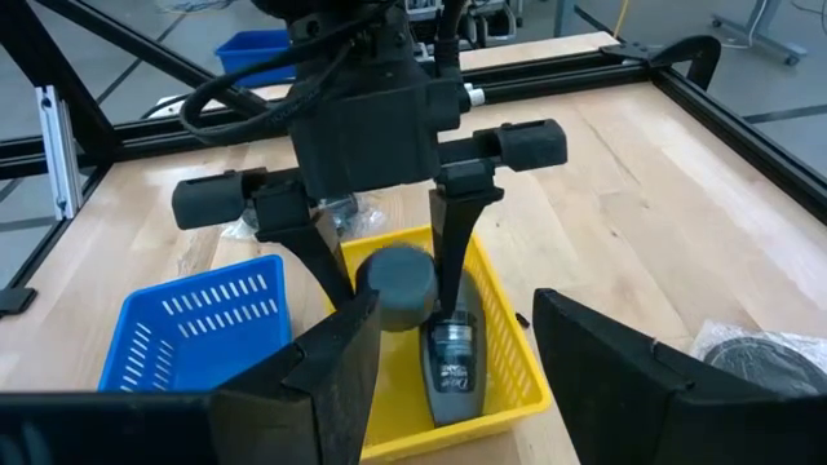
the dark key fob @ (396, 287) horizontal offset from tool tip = Left: 20 millimetres
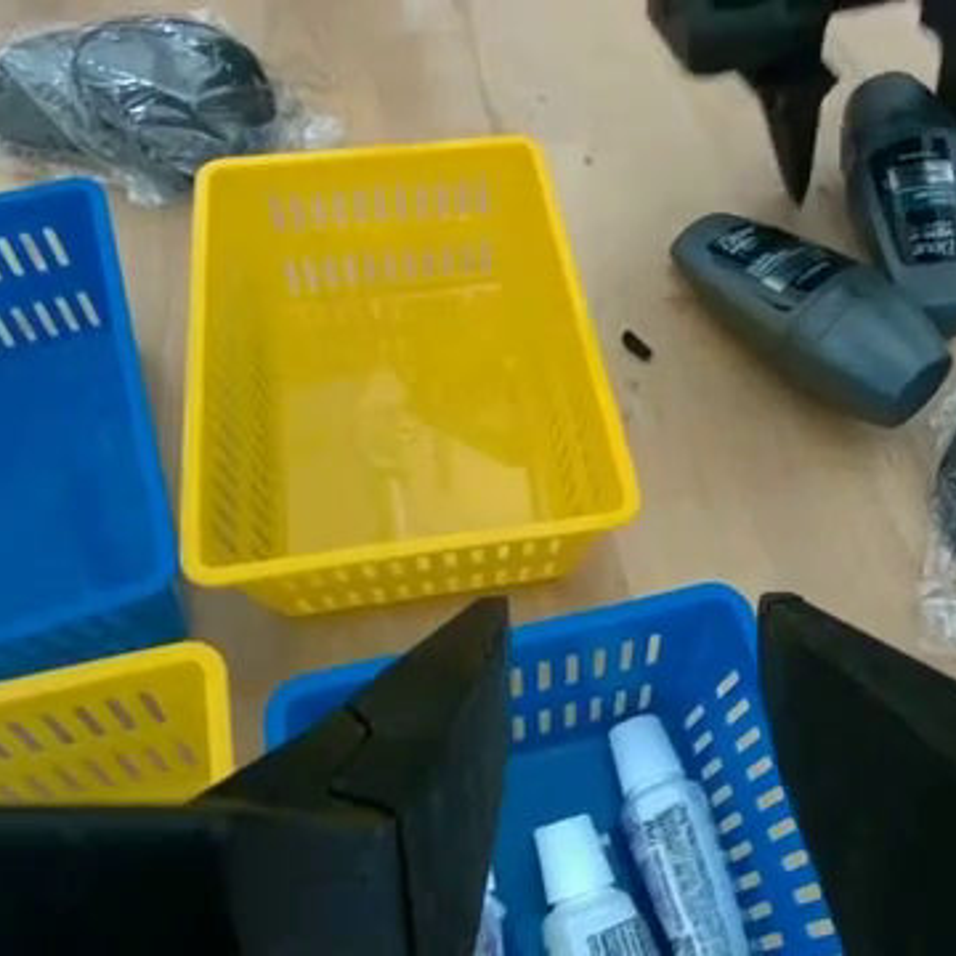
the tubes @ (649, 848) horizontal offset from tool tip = Right: 13 millimetres
